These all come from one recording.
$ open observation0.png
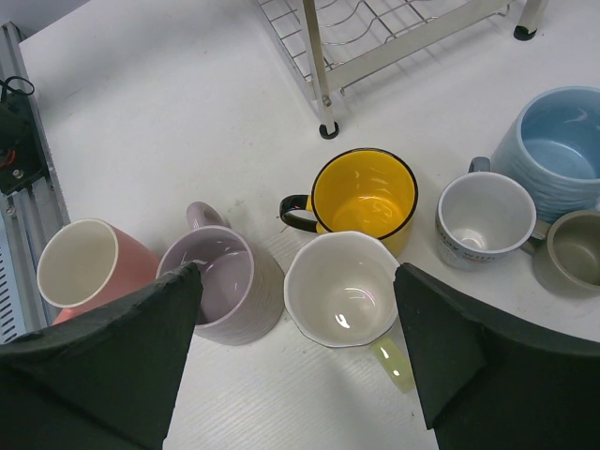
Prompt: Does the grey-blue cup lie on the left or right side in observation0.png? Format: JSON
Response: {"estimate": "right"}

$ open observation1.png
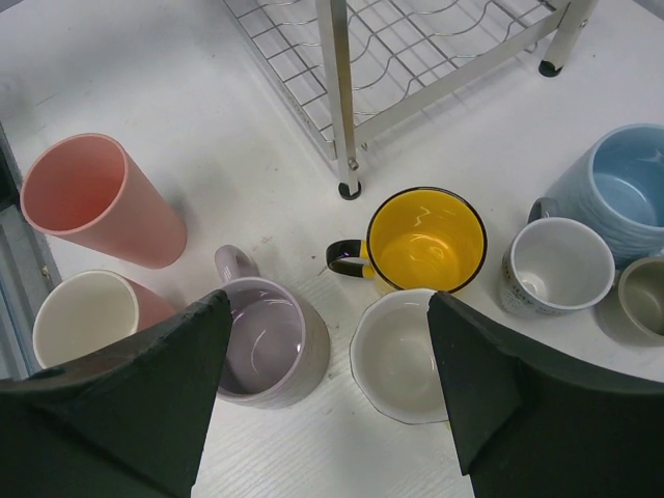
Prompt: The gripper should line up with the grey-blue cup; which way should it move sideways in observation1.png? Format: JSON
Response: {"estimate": "right"}

